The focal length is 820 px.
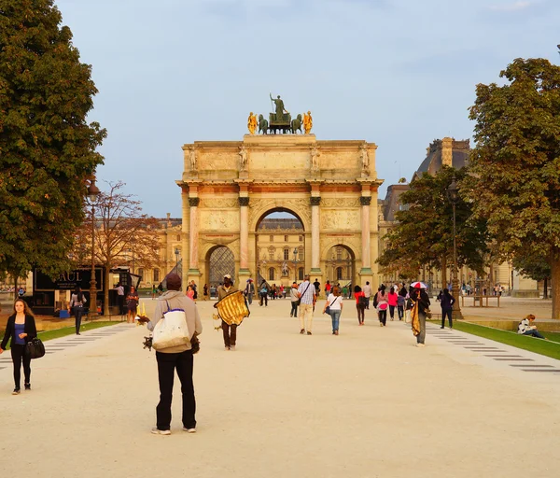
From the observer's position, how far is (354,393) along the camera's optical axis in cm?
1238

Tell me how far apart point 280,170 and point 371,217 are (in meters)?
8.56

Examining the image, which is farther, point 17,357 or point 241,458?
point 17,357

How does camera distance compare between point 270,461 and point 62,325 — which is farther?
point 62,325

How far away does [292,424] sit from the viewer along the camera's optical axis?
979cm

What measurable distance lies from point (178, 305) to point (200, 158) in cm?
5939

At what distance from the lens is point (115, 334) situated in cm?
2630

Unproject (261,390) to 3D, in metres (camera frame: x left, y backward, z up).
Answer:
(0.28, -12.68, -2.34)

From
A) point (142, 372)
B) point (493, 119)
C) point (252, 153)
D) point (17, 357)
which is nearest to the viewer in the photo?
point (17, 357)

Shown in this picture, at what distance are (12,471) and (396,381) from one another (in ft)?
25.6

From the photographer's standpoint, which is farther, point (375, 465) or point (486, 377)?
point (486, 377)

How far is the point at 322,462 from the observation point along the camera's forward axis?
7770mm

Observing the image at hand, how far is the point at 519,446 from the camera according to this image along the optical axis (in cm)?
849

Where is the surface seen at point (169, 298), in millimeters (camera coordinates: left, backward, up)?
(1278, -9508, -685)

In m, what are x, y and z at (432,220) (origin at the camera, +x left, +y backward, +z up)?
(-7.81, -42.09, 0.93)

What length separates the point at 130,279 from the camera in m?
44.5

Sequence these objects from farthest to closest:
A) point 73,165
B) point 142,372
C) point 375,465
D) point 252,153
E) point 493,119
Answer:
1. point 252,153
2. point 493,119
3. point 73,165
4. point 142,372
5. point 375,465

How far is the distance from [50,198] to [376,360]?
1577 cm

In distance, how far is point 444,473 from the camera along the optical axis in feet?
24.1

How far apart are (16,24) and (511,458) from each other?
25594 mm

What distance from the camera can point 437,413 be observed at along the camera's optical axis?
417 inches

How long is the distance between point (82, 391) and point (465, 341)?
1357 cm

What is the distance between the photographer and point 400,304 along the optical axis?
36.6 metres
